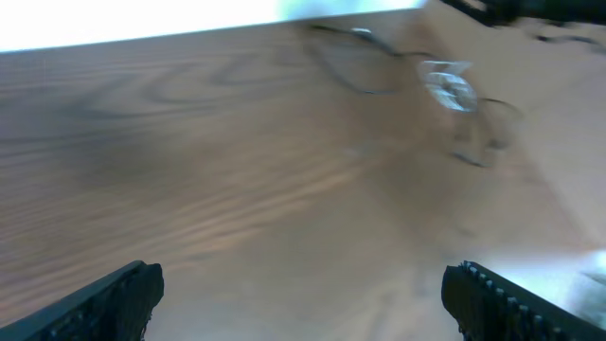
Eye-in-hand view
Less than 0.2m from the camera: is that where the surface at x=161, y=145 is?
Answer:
no
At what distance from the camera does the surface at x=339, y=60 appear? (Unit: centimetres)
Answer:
approximately 65.5cm
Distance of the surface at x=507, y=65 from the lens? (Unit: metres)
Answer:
approximately 0.772m
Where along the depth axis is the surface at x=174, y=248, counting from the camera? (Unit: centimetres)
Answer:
approximately 37.3cm
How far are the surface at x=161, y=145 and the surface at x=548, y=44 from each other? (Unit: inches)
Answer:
approximately 33.0in
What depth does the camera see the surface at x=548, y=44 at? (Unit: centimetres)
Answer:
approximately 69.3cm
